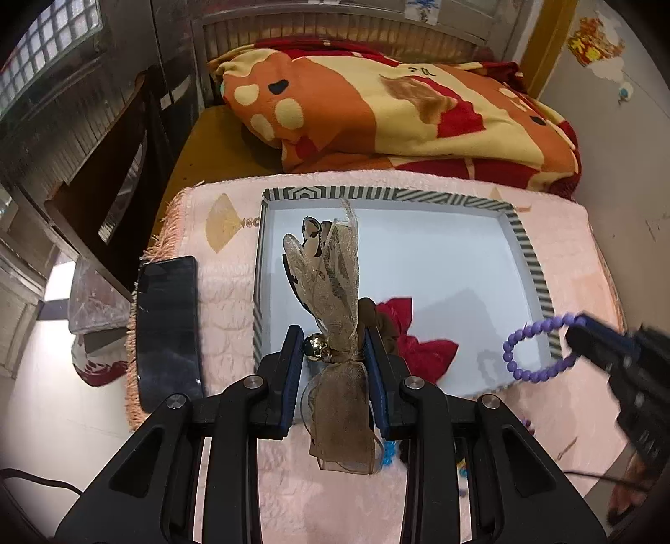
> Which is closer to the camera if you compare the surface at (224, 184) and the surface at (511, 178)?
The surface at (224, 184)
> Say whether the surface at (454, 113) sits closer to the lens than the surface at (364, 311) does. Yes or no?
No
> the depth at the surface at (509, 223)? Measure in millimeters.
~295 millimeters
